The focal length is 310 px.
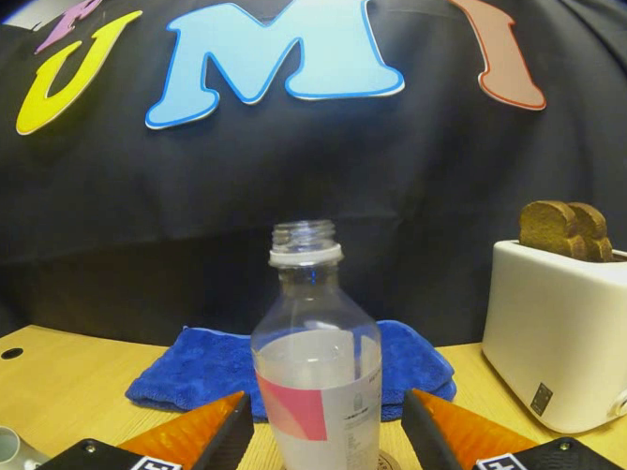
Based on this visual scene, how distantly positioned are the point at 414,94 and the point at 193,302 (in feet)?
1.454

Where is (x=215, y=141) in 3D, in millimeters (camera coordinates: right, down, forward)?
(-127, -140, 355)

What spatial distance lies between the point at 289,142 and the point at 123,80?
0.335 m

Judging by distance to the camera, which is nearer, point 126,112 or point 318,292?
point 318,292

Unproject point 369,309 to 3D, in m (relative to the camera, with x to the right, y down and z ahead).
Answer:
(0.073, 0.109, 0.369)

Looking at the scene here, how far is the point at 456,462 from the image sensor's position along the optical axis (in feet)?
0.198

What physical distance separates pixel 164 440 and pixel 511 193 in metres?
0.464

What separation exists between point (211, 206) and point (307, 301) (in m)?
0.290

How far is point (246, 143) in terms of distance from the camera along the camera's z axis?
35.5cm

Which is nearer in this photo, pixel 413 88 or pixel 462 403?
pixel 462 403

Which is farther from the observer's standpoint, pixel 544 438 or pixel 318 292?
pixel 544 438

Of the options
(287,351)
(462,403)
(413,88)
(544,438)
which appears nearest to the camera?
(287,351)

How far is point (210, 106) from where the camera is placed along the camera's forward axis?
35.3cm

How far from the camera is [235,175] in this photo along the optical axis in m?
0.357

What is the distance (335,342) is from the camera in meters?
0.101

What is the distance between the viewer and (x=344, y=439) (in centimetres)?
10.0

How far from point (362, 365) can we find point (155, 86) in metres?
0.485

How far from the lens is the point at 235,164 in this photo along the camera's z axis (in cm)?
35.6

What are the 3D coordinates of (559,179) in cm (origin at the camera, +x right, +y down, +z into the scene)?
(39.1, -12.0, 34.8)

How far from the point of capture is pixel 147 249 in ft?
1.211

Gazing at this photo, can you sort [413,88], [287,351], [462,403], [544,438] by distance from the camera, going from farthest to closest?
[413,88] → [462,403] → [544,438] → [287,351]

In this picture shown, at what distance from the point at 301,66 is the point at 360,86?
0.087m

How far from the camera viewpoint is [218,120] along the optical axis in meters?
0.354
